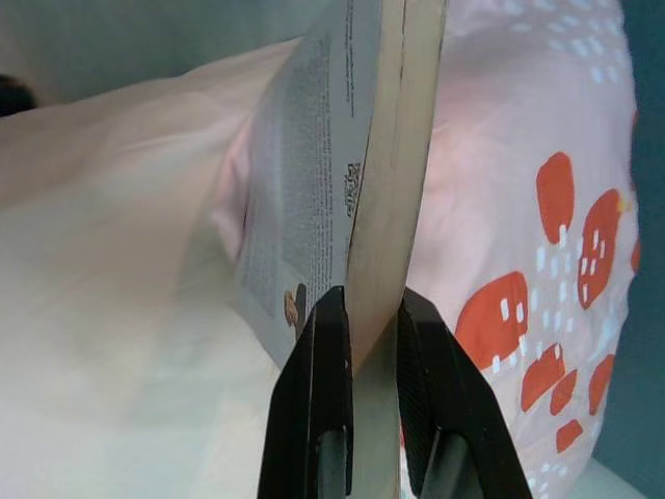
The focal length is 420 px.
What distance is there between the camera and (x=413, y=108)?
4.06 inches

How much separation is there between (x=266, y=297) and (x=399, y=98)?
0.110m

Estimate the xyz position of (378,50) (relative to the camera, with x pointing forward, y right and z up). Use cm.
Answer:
(10.2, 1.1, 4.7)

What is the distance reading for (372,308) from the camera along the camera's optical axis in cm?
9.6

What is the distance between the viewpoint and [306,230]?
14.7 cm

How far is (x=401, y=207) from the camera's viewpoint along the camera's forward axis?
9.9cm

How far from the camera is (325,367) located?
7.5 cm

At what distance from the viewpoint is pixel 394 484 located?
9.2 centimetres

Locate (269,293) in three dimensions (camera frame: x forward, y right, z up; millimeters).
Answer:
(181, -28, -22)

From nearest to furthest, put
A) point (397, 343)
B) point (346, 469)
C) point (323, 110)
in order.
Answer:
point (346, 469) < point (397, 343) < point (323, 110)

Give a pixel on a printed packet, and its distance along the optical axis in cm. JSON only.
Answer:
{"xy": [344, 178], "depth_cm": 11.5}

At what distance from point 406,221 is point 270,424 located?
53 mm

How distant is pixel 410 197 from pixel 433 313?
28 millimetres

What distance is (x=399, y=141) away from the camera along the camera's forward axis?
103 millimetres

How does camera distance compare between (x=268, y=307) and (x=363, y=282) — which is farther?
(x=268, y=307)

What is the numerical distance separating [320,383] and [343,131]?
0.236 ft

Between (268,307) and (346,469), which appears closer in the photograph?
(346,469)

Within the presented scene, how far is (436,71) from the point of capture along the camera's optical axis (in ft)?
0.340
